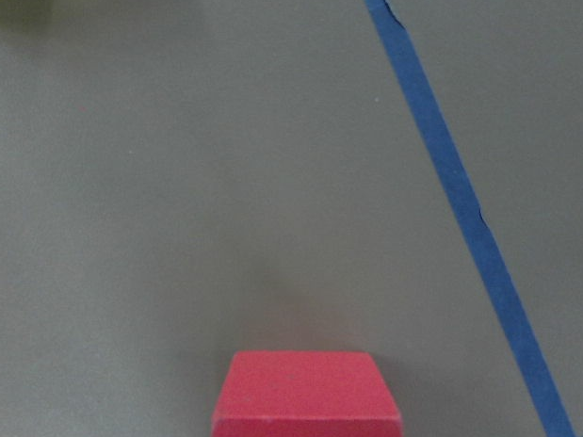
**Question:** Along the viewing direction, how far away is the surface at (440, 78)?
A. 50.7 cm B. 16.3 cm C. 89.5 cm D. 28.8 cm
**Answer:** B.

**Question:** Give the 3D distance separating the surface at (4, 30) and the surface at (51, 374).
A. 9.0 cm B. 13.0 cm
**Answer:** B.

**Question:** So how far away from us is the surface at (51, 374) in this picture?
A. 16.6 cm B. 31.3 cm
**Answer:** A.

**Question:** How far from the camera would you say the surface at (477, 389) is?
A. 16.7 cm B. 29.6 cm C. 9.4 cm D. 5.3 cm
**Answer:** A.

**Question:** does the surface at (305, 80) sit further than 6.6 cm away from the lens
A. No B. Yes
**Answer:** B.

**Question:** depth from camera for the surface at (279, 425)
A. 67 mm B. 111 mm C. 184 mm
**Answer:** B.

